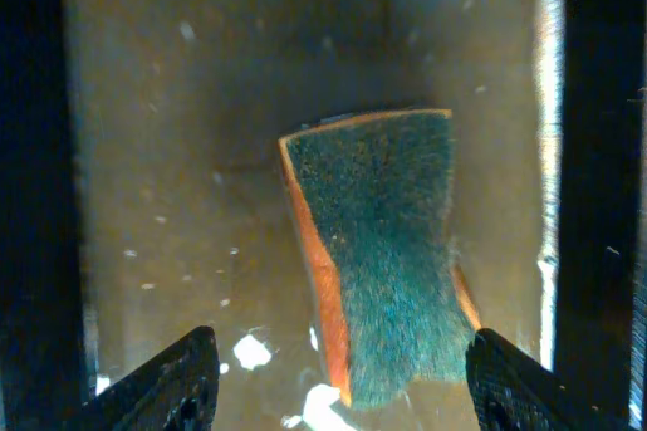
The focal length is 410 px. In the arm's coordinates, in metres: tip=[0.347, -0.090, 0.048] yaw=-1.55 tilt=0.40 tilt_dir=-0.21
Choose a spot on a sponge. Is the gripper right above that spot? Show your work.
Sponge: at (367, 165)
Where the gripper would land: (331, 313)
Offset right in the picture ~ 0.010 m
Offset up in the picture ~ 0.045 m
Picture right, in the arm's axes = (cos(yaw), sin(yaw)) = (cos(-1.55), sin(-1.55)) = (0.021, -1.000)
Picture up, in the arm's axes = (-sin(yaw), cos(yaw)) = (1.000, 0.021)
Move = offset right * picture right + offset up * picture up = 0.010 * (0.021, -1.000) + 0.045 * (1.000, 0.021) = (0.045, -0.009) m
Goal = tip + move = (0.347, -0.090) + (0.045, -0.009) = (0.392, -0.099) m
Distance to move = sqrt(0.045**2 + (-0.009)**2) = 0.046 m
Lined up (within 0.02 m)? 0.046 >= 0.02, so no
